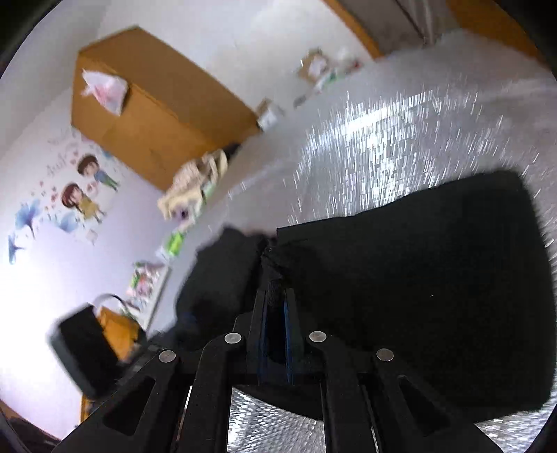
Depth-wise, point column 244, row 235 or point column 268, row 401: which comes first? point column 268, row 401
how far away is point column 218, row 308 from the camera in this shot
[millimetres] 237 mm
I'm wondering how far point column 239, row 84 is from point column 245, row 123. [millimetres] 323 mm
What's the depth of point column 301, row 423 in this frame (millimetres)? 125 mm
